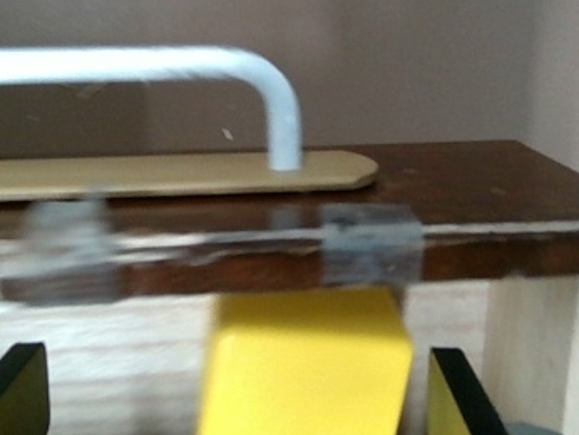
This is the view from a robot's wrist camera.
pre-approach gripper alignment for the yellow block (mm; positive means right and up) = 14, -16
